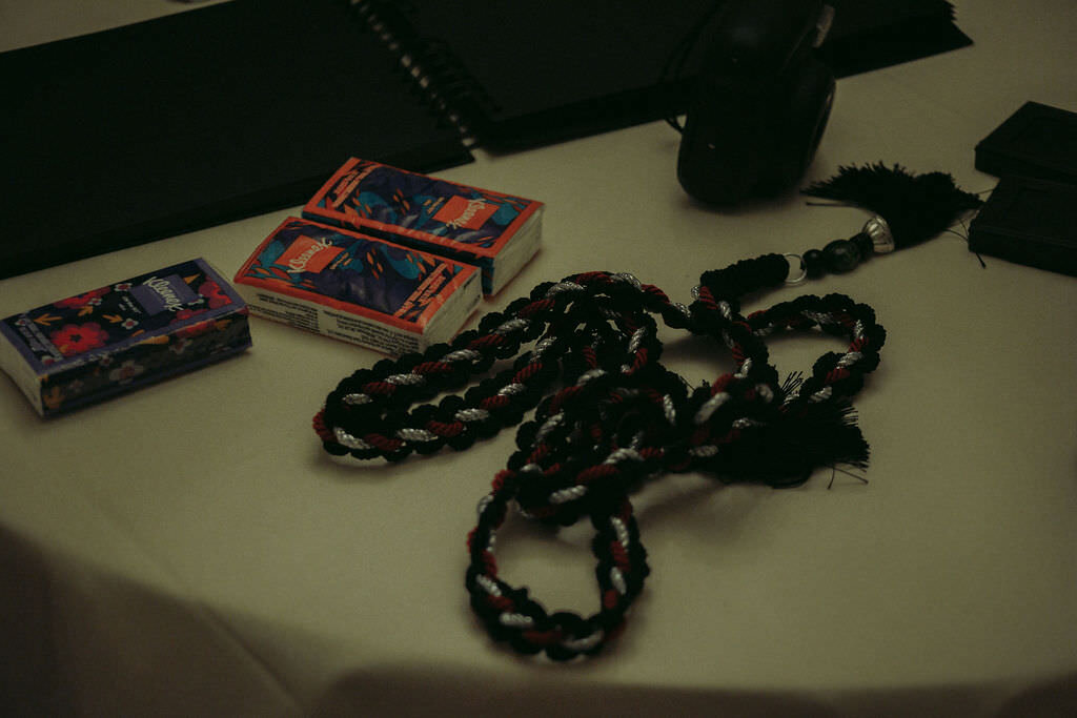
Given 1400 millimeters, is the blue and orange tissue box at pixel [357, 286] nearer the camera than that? yes
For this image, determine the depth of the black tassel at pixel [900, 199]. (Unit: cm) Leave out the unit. 78.5
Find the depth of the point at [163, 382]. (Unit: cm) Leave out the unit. 67.4
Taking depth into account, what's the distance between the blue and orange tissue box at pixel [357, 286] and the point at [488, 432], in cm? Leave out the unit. 8.8
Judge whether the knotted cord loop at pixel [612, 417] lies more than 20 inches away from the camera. yes
